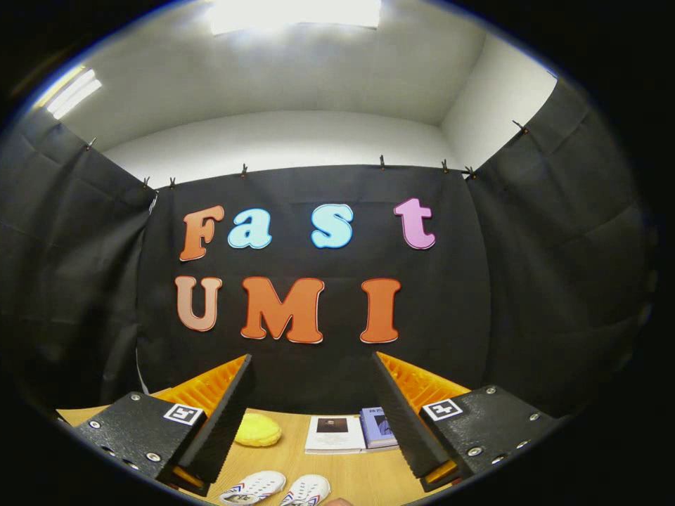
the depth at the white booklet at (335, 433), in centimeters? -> 52.9 cm
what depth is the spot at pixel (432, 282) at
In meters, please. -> 0.961 m
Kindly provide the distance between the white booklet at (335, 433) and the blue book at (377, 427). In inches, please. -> 6.1 in
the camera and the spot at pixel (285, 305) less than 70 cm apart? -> no
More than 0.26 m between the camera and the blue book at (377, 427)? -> yes
